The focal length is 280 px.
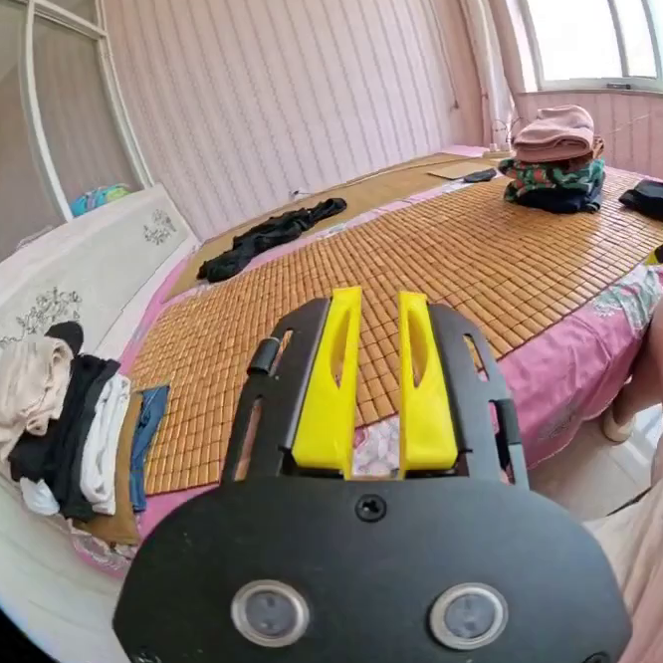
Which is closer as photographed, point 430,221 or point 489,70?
point 430,221

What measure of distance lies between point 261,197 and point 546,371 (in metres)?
2.28

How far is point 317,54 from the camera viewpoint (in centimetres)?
146.7

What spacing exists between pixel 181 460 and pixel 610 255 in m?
1.15

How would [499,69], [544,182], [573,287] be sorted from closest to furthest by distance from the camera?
[573,287] → [544,182] → [499,69]

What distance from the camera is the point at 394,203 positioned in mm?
1272

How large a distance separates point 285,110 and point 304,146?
33.6 cm

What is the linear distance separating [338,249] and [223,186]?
1.54 metres

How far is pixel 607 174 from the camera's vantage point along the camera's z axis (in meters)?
0.77

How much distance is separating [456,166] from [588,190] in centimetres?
103.0

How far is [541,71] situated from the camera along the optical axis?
1.18 meters

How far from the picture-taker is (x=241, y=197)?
208.0cm

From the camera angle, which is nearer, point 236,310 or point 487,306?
point 487,306

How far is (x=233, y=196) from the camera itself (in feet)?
6.77

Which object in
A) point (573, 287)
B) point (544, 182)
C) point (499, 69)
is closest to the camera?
point (573, 287)

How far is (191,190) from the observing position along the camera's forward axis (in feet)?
6.45

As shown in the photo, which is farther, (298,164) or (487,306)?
(298,164)

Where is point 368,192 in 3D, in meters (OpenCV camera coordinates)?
(0.214, -0.854, 1.588)

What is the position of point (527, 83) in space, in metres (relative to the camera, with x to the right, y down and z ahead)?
(1.525, -1.990, 1.299)

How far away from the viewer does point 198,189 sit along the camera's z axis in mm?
1972

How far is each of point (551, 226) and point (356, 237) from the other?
733mm

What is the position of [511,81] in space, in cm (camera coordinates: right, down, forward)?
(142.5, -205.5, 138.1)

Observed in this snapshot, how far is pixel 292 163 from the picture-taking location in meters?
1.98
